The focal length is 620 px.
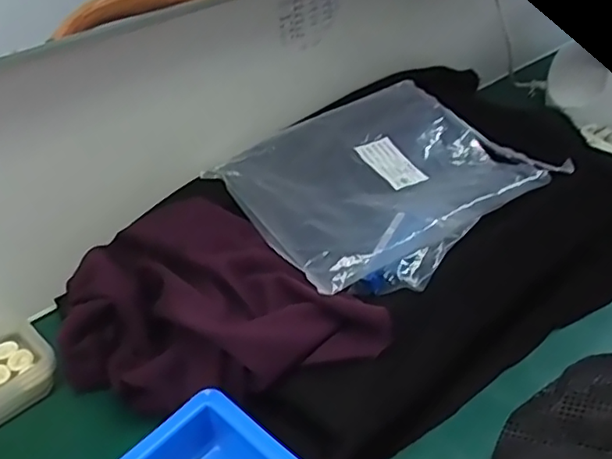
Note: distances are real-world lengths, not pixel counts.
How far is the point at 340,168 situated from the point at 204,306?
8.22 inches

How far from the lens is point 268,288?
0.45 metres

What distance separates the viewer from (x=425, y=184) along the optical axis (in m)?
0.56

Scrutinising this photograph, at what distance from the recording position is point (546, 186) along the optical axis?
1.866ft

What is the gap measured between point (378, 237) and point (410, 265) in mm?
37

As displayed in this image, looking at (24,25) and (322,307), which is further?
(24,25)

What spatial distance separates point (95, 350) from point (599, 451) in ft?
1.17

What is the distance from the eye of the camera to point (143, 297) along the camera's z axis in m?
0.47

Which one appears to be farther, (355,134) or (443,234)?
(355,134)

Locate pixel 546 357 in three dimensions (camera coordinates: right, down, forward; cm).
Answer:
(19.4, 10.3, 49.7)

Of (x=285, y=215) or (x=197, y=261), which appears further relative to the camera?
(x=285, y=215)

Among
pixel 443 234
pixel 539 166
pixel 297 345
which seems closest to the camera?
pixel 297 345

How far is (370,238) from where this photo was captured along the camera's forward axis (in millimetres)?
491

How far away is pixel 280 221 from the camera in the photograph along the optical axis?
51.6 centimetres

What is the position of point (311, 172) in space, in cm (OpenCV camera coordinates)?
(0.5, -5.1, 55.9)

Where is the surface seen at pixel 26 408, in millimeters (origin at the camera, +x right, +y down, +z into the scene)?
(-217, 139, 478)

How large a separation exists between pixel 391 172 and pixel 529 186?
12.5 centimetres

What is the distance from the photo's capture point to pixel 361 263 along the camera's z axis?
458 millimetres

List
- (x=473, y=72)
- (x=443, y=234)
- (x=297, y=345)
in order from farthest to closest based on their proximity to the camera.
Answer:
(x=473, y=72)
(x=443, y=234)
(x=297, y=345)

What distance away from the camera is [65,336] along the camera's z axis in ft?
1.52

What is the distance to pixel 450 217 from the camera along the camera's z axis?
51.8 centimetres

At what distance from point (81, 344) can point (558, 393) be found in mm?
344

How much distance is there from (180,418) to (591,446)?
0.878ft
